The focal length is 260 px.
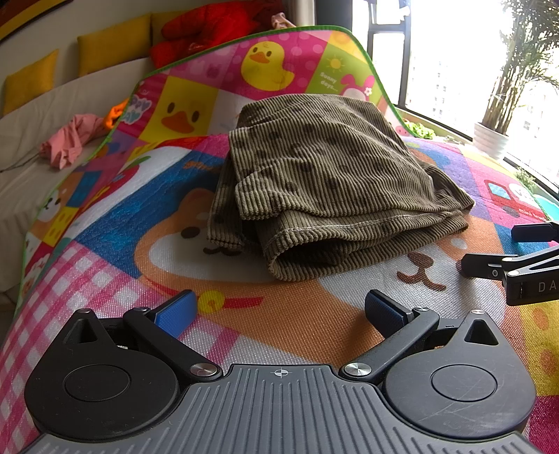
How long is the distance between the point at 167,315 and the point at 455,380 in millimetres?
108

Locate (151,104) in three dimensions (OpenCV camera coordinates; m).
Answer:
(-0.355, -0.351, 0.595)

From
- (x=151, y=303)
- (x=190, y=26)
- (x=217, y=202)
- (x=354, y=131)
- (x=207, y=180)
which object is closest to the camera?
(x=151, y=303)

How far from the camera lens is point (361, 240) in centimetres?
16.6

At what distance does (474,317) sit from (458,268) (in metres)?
0.115

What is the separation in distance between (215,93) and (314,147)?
1.502 ft

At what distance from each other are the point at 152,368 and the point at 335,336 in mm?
102

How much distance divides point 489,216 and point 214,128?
569 mm

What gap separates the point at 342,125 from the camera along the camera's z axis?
225 millimetres

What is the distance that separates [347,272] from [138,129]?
685 millimetres

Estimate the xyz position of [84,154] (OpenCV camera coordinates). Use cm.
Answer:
(-58.0, -22.7, 59.0)

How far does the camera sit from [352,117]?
255 mm

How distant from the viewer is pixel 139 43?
84.5cm

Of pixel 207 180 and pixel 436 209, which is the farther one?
pixel 207 180

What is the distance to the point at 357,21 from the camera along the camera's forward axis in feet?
8.222

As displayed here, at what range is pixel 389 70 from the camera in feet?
8.055

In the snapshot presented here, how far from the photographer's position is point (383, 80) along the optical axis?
8.572 feet

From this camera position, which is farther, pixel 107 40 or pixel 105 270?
pixel 107 40

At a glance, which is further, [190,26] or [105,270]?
[190,26]

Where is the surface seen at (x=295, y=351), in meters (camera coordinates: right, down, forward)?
(0.008, 0.063, 0.127)

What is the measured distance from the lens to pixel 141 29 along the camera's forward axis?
2.679 feet

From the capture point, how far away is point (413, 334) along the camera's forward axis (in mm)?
75

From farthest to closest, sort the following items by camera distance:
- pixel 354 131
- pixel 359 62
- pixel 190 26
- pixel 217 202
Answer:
pixel 190 26 → pixel 359 62 → pixel 354 131 → pixel 217 202
